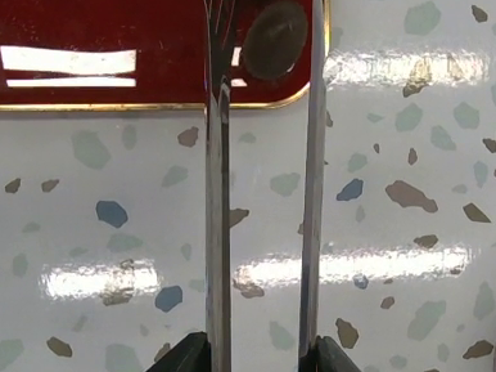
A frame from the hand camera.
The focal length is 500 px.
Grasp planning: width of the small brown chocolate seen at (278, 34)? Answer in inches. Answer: About 0.9 in
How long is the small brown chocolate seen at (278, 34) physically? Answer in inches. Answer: About 1.4 in
